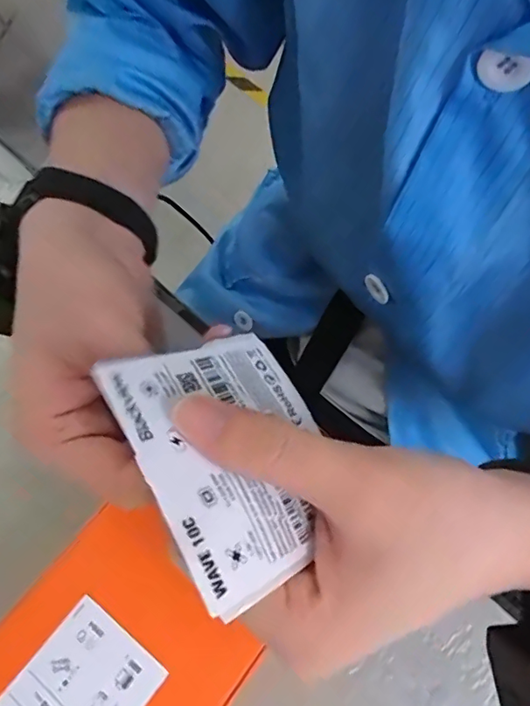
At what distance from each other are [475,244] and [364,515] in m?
0.157

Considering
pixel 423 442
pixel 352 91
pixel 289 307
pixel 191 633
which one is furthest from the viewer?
pixel 289 307

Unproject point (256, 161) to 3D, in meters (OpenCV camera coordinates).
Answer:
(-0.013, -0.292, 0.781)

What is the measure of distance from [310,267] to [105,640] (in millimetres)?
294

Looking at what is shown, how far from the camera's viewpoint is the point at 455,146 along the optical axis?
22.0 centimetres

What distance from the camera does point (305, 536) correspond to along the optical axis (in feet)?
0.535

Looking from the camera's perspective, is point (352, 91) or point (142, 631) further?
point (352, 91)

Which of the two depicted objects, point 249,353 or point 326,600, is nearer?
point 326,600

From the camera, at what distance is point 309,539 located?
163mm

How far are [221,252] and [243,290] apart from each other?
0.213 feet

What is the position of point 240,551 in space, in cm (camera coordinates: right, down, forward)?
(-0.7, 5.6, 14.5)

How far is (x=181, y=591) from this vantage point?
0.740 ft

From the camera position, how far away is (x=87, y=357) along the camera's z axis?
0.631 feet

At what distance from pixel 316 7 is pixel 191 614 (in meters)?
0.275

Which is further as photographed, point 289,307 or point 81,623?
point 289,307

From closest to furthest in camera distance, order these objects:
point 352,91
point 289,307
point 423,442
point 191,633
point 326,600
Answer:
1. point 326,600
2. point 191,633
3. point 352,91
4. point 423,442
5. point 289,307

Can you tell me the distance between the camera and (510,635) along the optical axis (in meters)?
0.193

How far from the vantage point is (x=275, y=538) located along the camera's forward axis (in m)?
0.155

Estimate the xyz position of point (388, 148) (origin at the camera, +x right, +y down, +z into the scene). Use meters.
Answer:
(0.056, -0.092, 0.231)

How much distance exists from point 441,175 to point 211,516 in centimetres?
17.9

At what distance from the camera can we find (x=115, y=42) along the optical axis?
0.967 feet

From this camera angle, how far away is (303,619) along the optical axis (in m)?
0.146

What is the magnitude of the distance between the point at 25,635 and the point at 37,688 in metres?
0.021
